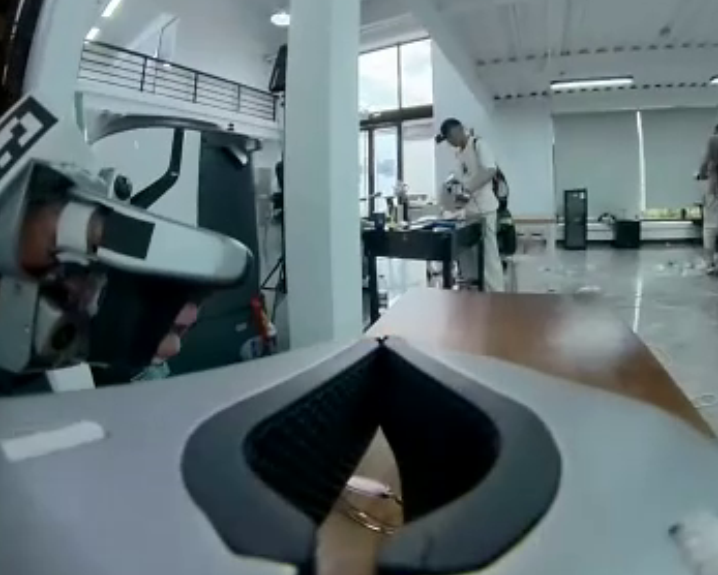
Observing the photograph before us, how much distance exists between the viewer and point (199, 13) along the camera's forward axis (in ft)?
14.801

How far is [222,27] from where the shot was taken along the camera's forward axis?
5076 millimetres

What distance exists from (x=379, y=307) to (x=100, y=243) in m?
1.772

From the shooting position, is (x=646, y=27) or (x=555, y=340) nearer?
(x=555, y=340)

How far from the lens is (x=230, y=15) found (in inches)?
199.05

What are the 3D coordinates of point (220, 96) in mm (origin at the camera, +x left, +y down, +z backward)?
(3277, -4097, -5855)

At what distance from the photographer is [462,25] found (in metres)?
2.429

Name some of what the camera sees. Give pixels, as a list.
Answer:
- glasses (365, 499)

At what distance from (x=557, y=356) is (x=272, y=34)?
8376 mm

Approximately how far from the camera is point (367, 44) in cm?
551.2

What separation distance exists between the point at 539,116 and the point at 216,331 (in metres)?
5.628

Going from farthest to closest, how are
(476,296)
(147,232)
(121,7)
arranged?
(121,7), (476,296), (147,232)

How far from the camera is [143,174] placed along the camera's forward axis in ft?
3.147

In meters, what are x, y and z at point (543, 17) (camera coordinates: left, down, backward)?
(-1.929, -2.640, -2.064)

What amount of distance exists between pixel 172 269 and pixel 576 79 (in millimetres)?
4852

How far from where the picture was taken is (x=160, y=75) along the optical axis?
481.7 centimetres

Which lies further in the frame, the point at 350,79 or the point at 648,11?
the point at 648,11

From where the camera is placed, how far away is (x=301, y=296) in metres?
1.290
